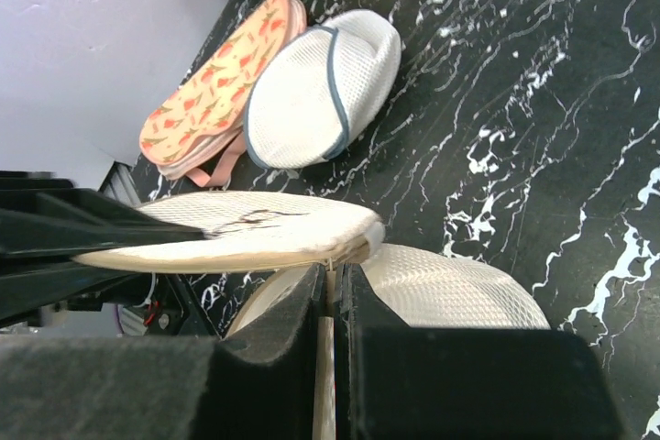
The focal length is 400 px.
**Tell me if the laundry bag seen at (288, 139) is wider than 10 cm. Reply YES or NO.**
YES

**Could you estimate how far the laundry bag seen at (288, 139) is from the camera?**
approximately 41.8 cm

